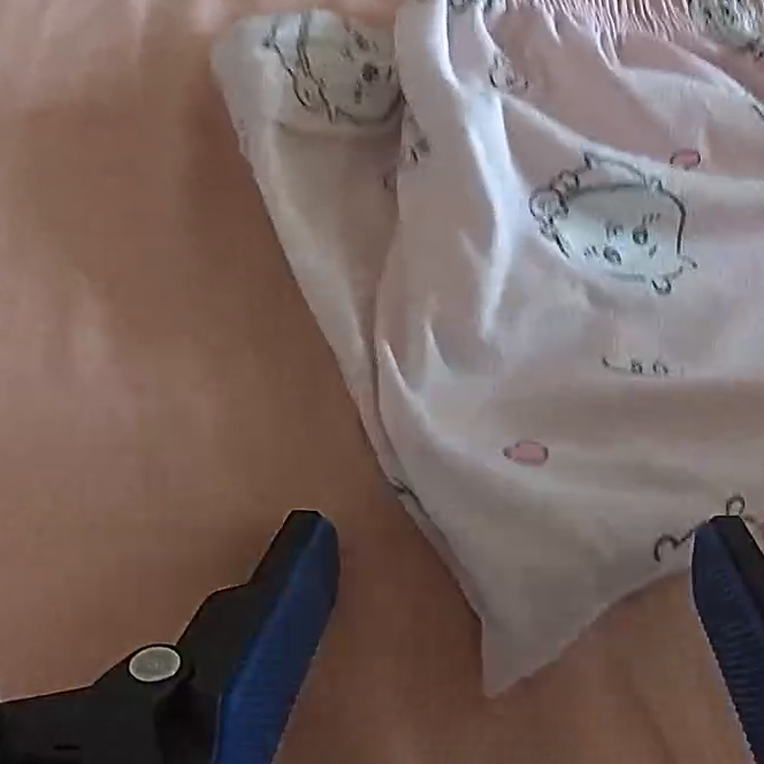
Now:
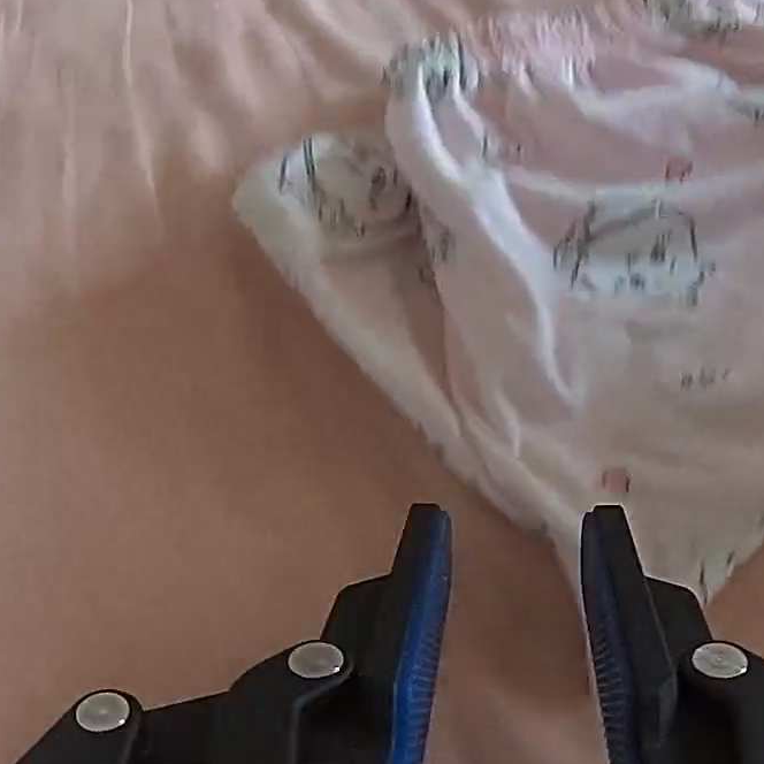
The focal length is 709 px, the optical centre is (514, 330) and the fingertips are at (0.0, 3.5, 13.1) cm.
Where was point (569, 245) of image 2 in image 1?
[551, 191]
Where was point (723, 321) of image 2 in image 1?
[692, 317]
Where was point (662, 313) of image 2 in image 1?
[630, 289]
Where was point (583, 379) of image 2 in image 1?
[527, 332]
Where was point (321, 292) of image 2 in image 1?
[267, 153]
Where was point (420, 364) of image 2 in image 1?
[342, 263]
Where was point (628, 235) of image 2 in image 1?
[616, 202]
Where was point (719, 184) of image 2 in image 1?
[723, 185]
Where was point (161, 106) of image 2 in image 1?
out of view
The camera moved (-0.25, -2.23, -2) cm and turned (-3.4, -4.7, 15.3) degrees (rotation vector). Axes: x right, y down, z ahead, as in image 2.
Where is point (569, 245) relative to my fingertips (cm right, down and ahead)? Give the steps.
Match in image 1: (551, 191)
Lens distortion: small
With the camera's turn undone = (551, 191) rotated by (3.4, 4.7, -15.3) degrees = (565, 134)
Disparity in y = 134 - 245 = -111 px
Pixels from centre = 134 - 330 = -196 px
Depth = (focal length * move down - pixels from centre * move ahead) / disparity = (709 * (-2.23) - (-196) * (-2)) / (-111) = (-1581.07 - 392) / (-111) = -1973.07 / (-111) = 17.8 cm
Right of the camera = (x - centre x) * depth / focal length = (569 - 514) * 17.8 / 709 = 1.4 cm
Down from the camera = (y - centre y) * depth / focal length = (245 - 330) * 17.8 / 709 = -2.1 cm
From the fingertips = (right, down, depth) - fingertips = (1.4, -2.1, 17.8) - (0.0, 3.5, 13.1) = (1.4, -5.6, 4.7) cm
If I closed now, would that point be between the fingertips? no
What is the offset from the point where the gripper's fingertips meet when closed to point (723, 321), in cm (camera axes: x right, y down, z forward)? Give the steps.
Match in image 1: (692, 317)
Lens distortion: small
With the camera's turn undone = (692, 317) rotated by (3.4, 4.7, -15.3) degrees = (740, 219)
Disparity in y = 219 - 321 = -102 px
Pixels from centre = 219 - 330 = -111 px
Depth = (focal length * move down - pixels from centre * move ahead) / disparity = (709 * (-2.23) - (-111) * (-2)) / (-102) = (-1581.07 - 222) / (-102) = -1803.07 / (-102) = 17.7 cm
Right of the camera = (x - centre x) * depth / focal length = (723 - 514) * 17.7 / 709 = 5.2 cm
Down from the camera = (y - centre y) * depth / focal length = (321 - 330) * 17.7 / 709 = -0.2 cm
From the fingertips = (right, down, depth) - fingertips = (5.2, -0.2, 17.7) - (0.0, 3.5, 13.1) = (5.2, -3.7, 4.6) cm
If I closed now, would that point be between the fingertips? no
